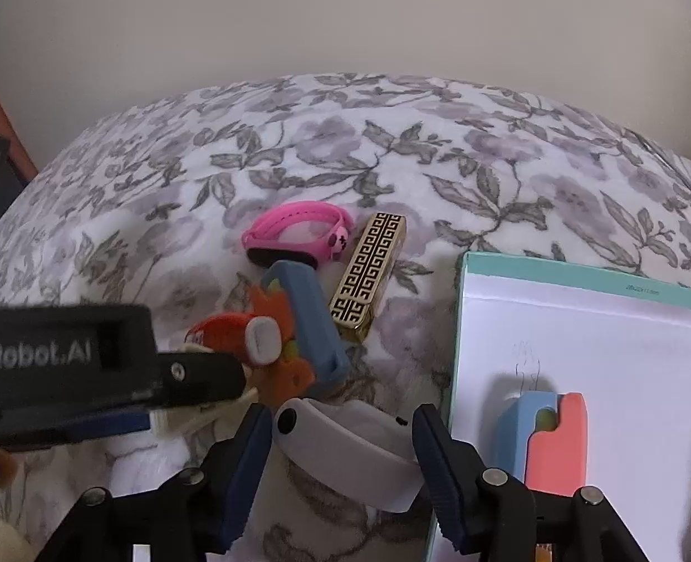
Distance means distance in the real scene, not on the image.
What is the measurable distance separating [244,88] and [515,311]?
1.528 ft

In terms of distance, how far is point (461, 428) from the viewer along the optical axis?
134 mm

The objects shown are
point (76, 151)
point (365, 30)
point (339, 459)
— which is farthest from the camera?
point (76, 151)

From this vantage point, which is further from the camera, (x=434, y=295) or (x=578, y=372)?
(x=434, y=295)

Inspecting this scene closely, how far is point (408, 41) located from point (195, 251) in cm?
35.4

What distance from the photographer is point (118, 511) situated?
0.182ft

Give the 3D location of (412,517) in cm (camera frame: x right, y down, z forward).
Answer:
(2.9, 9.7, 11.6)

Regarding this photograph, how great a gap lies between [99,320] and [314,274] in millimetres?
112

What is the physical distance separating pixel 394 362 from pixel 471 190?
0.140m

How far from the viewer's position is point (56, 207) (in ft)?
1.159

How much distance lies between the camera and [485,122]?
0.929 ft

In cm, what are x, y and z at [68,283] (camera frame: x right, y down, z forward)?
(-25.4, -0.7, 24.0)

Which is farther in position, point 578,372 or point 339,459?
point 578,372

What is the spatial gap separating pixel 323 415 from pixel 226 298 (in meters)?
0.118

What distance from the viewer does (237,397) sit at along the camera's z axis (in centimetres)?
11.6

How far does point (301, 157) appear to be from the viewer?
0.276 m

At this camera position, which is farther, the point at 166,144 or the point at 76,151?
the point at 76,151

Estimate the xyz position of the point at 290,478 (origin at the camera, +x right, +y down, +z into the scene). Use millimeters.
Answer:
(-24, 87, 132)

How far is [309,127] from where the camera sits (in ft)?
0.989

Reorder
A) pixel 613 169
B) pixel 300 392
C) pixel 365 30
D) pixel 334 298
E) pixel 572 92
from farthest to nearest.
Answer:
1. pixel 365 30
2. pixel 572 92
3. pixel 613 169
4. pixel 334 298
5. pixel 300 392

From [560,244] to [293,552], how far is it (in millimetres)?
228

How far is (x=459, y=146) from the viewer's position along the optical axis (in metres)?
0.260

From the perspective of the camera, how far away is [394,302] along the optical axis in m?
0.180
